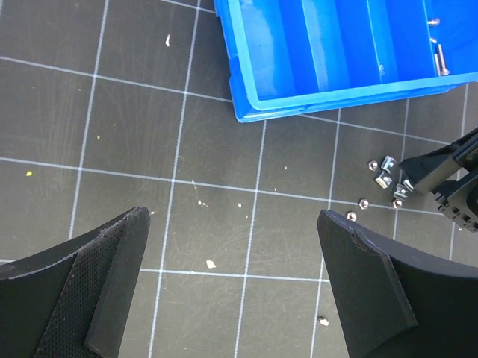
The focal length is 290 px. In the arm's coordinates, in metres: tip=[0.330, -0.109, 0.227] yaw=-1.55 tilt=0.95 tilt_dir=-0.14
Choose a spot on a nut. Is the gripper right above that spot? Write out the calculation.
Nut: at (364, 203)
Spot straight below the gripper: (195, 205)
Gap right in the picture ≈ 0.232 m
Gap up in the picture ≈ 0.002 m
Picture right, in the arm's axes = (cos(yaw), sin(yaw)) = (cos(-1.55), sin(-1.55)) = (0.021, -1.000)
Picture up, in the arm's axes = (-sin(yaw), cos(yaw)) = (1.000, 0.021)
Move = gap right × picture right + gap up × picture up = 0.232 × (0.021, -1.000) + 0.002 × (1.000, 0.021) = (0.007, -0.232) m
New position = tip + move = (0.330, -0.109) + (0.007, -0.232) = (0.337, -0.341) m
Length of the move = √(0.007² + (-0.232)²) = 0.232 m
Lined up (within 0.02 m)? 0.232 ≥ 0.02, so no
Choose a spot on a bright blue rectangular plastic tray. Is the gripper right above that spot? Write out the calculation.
Bright blue rectangular plastic tray: at (304, 56)
Spot straight below the gripper: (195, 205)
Gap right in the picture ≈ 0.121 m
Gap up in the picture ≈ 0.177 m
Picture right, in the arm's axes = (cos(yaw), sin(yaw)) = (cos(-1.55), sin(-1.55)) = (0.021, -1.000)
Picture up, in the arm's axes = (-sin(yaw), cos(yaw)) = (1.000, 0.021)
Move = gap right × picture right + gap up × picture up = 0.121 × (0.021, -1.000) + 0.177 × (1.000, 0.021) = (0.180, -0.117) m
New position = tip + move = (0.330, -0.109) + (0.180, -0.117) = (0.510, -0.226) m
Length of the move = √(0.180² + (-0.117)²) = 0.215 m
Lined up (within 0.02 m)? 0.215 ≥ 0.02, so no
